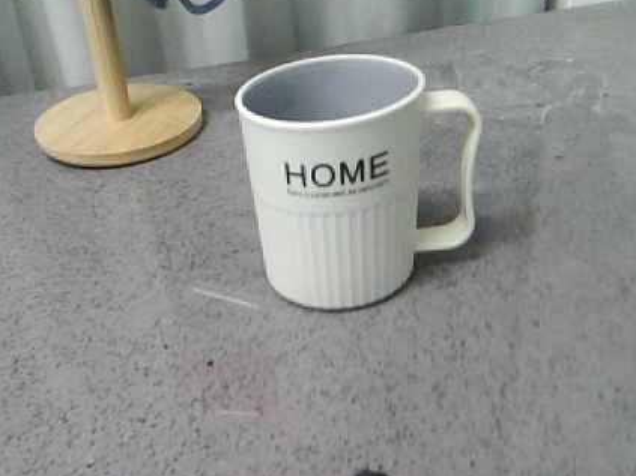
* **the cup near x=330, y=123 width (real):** 10.2 centimeters
